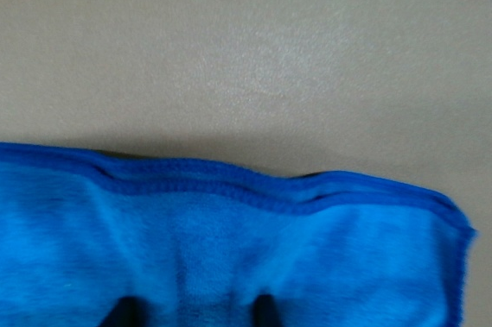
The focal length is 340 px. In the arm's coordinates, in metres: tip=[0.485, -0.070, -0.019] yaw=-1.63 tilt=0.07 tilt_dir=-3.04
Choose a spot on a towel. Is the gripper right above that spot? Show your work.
Towel: pixel (197, 239)
Going straight down, the gripper lands at: (195, 310)
Offset right in the image ~ 0.003 m
Offset up in the image ~ 0.045 m
Image right, in the arm's axes = (cos(yaw), sin(yaw)) = (cos(-1.63), sin(-1.63)) = (-0.059, -0.998)
Image up, in the arm's axes = (-sin(yaw), cos(yaw)) = (0.998, -0.059)
Move = offset right * image right + offset up * image up = 0.003 * (-0.059, -0.998) + 0.045 * (0.998, -0.059) = (0.045, -0.006) m
Target = tip + move = (0.485, -0.070) + (0.045, -0.006) = (0.530, -0.076) m
Distance to move = sqrt(0.045**2 + (-0.006)**2) = 0.045 m
Lined up (within 0.02 m)? 0.045 >= 0.02, so no
